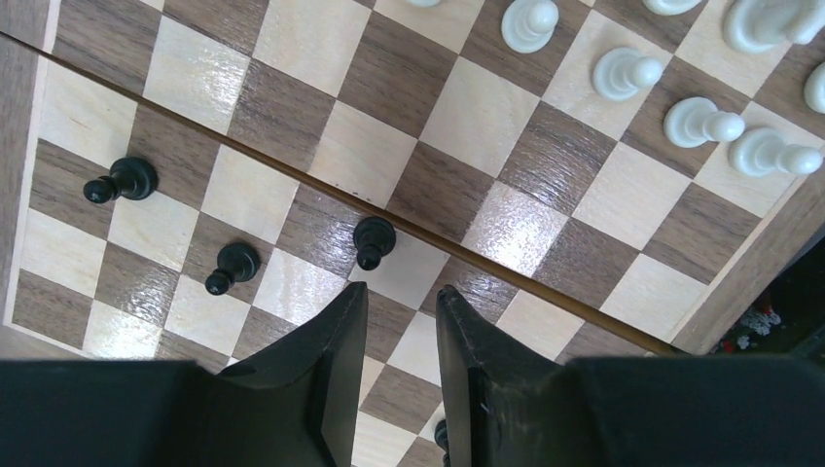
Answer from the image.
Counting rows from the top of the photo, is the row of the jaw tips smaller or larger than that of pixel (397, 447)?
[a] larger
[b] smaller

[b]

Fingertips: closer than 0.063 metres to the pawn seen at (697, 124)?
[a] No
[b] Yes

[a]

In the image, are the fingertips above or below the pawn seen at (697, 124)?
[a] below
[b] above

[a]

